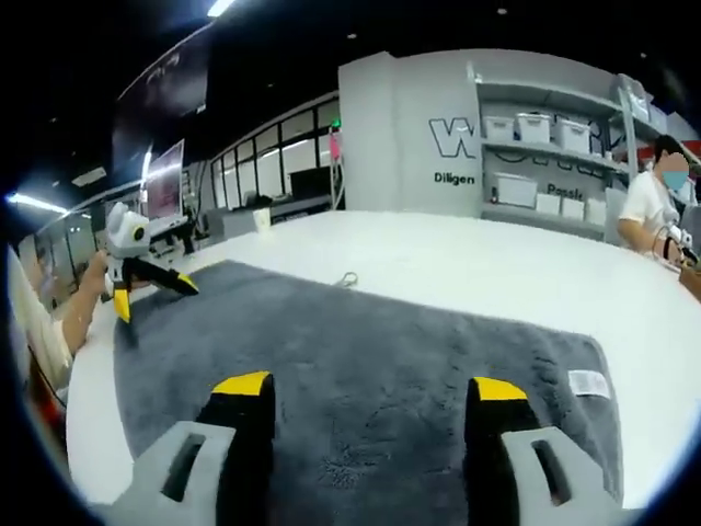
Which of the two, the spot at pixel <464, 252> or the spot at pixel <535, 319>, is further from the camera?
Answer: The spot at pixel <464, 252>
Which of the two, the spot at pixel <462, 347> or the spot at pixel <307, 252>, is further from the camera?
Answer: The spot at pixel <307, 252>
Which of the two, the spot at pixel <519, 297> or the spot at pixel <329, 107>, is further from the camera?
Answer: The spot at pixel <329, 107>
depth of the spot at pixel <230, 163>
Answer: 498.6 cm
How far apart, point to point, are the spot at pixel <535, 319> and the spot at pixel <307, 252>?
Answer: 46.7 cm
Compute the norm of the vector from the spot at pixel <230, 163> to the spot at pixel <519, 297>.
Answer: 674.3 cm
